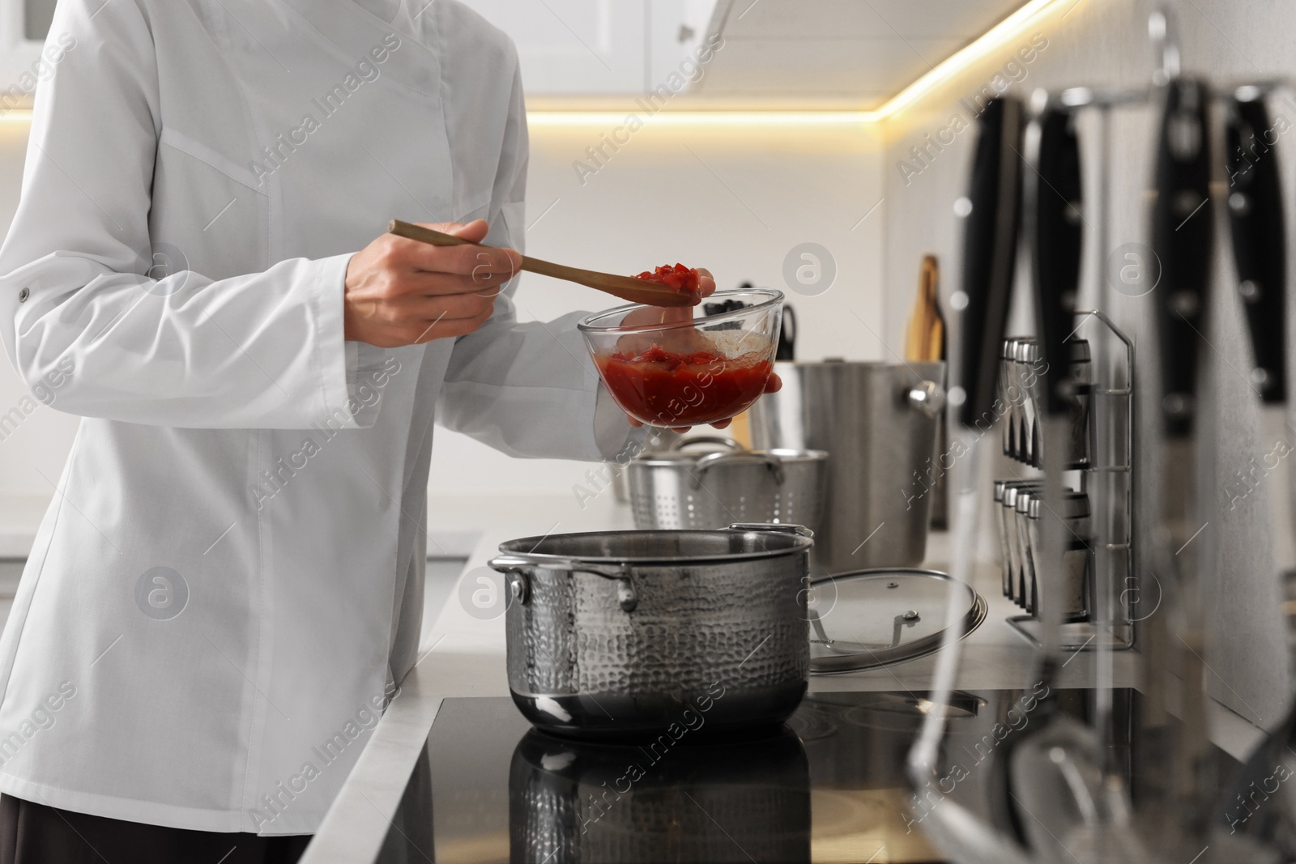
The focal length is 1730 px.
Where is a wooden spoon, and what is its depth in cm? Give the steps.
Location: (564, 274)
Opposite edges: (388, 224), (697, 304)
Size in pixels = √((697 - 388)² + (304 - 224)²) = 319 px
Physical size ≈ 26.3 cm
Depth = focal length · physical size / size in pixels = 1730 · 26.3 / 319 = 142.6 cm
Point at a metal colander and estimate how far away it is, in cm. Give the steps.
Location: (727, 485)
Opposite edges: (632, 487), (826, 487)
Size in pixels = 826 - 632 = 194 px
Physical size ≈ 22.4 cm
Depth = focal length · physical size / size in pixels = 1730 · 22.4 / 194 = 199.8 cm
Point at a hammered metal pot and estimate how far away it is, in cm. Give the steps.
Location: (658, 628)
Opposite edges: (509, 636), (807, 618)
Size in pixels = √((807 - 509)² + (636 - 618)²) = 299 px
Physical size ≈ 22.0 cm
Depth = focal length · physical size / size in pixels = 1730 · 22.0 / 299 = 127.3 cm
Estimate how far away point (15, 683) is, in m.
1.458
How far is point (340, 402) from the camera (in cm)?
135.7
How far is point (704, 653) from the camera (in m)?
1.266
